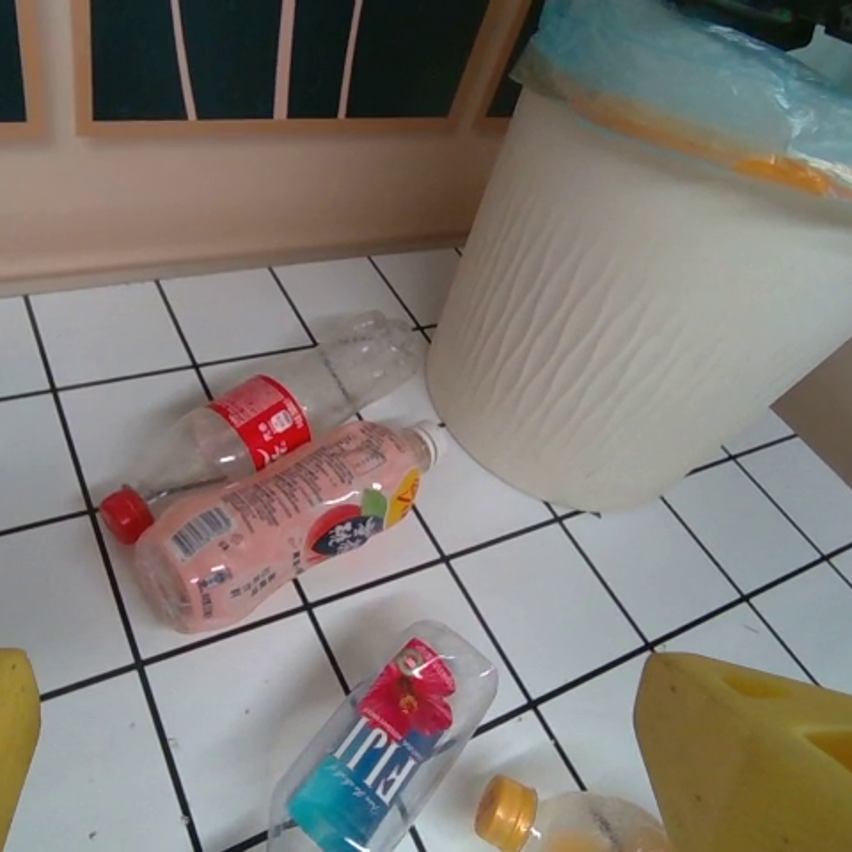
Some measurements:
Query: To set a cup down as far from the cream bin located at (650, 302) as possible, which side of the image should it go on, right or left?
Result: left
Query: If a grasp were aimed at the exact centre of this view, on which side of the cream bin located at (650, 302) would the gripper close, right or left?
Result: left
